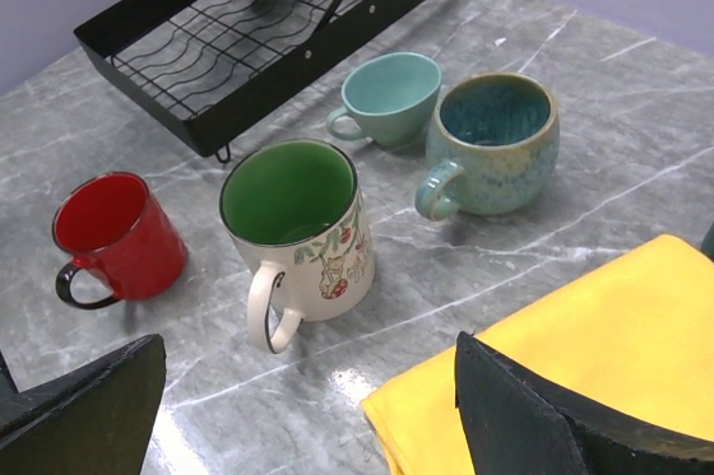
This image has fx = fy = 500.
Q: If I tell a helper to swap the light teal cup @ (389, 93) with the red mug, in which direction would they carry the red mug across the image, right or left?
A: right
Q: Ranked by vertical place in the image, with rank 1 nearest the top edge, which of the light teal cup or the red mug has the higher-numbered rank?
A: the red mug
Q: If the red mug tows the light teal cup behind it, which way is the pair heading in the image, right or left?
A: left
